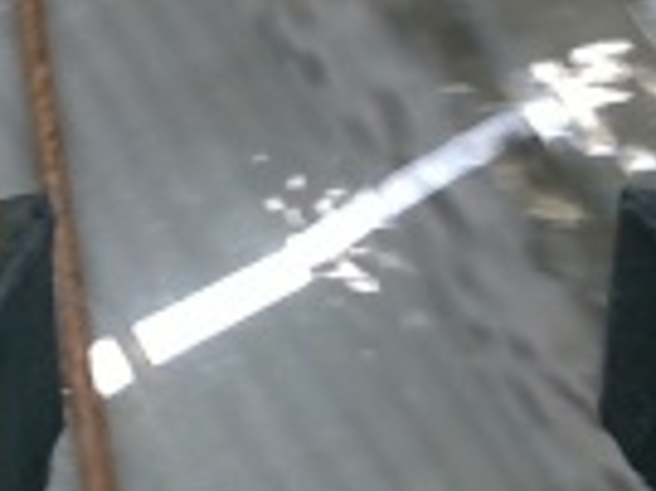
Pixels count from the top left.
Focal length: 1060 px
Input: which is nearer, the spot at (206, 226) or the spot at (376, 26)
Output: the spot at (376, 26)
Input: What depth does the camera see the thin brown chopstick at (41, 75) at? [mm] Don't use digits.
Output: two hundred twenty-one millimetres
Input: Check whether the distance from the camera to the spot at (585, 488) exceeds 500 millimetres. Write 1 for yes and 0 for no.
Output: 0
